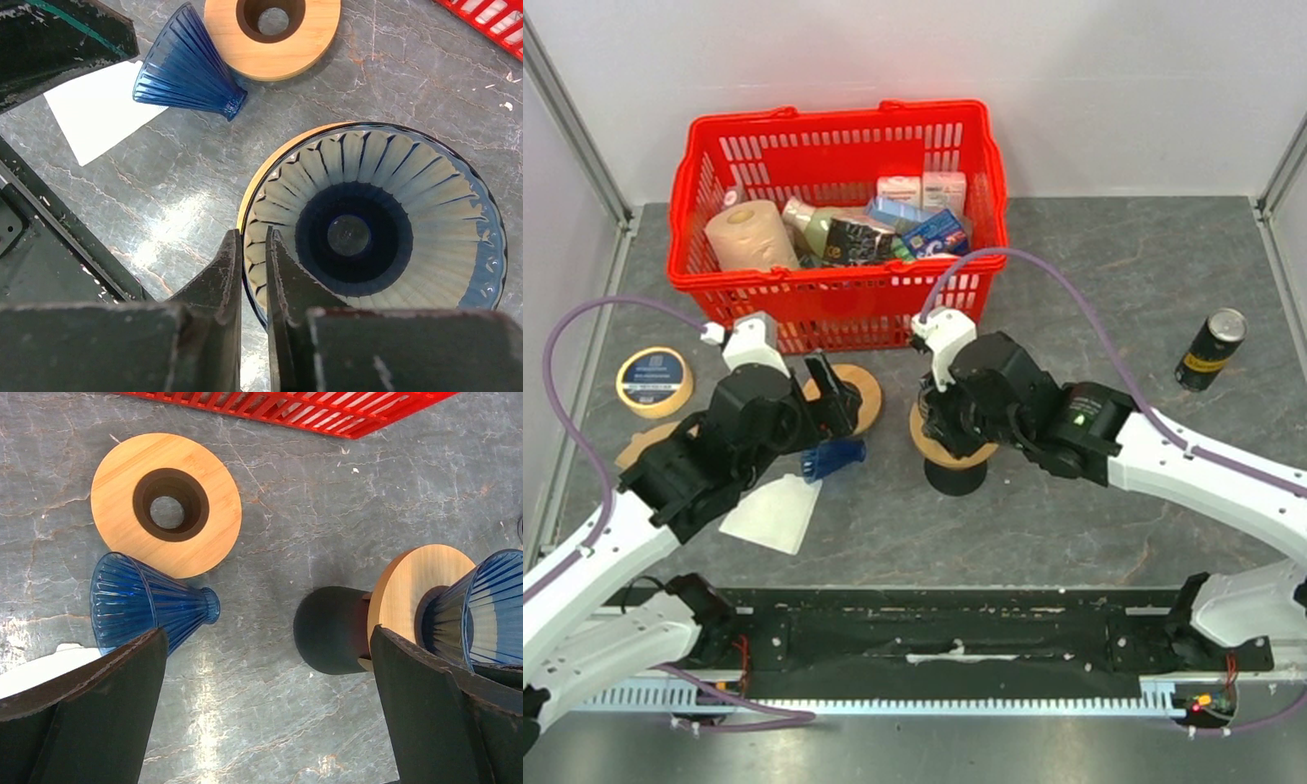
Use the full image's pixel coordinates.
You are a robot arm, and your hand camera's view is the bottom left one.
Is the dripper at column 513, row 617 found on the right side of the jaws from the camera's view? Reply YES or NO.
YES
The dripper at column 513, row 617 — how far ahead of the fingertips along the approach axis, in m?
Roughly 0.068 m
